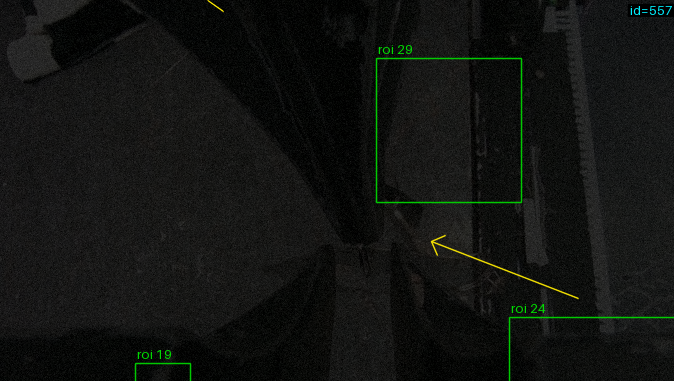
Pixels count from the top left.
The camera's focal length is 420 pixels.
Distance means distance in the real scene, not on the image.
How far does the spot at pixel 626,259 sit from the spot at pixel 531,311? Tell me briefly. That's roughly 11.2 centimeters.
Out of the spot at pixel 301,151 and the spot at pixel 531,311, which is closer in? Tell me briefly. The spot at pixel 301,151.
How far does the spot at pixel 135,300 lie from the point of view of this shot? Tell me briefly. I'd estimate 47.1 centimeters.
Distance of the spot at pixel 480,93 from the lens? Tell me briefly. The depth is 48.6 centimeters.
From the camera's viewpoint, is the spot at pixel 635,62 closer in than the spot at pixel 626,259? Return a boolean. False
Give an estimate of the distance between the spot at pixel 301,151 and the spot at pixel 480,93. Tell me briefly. I get 43.6 centimeters.
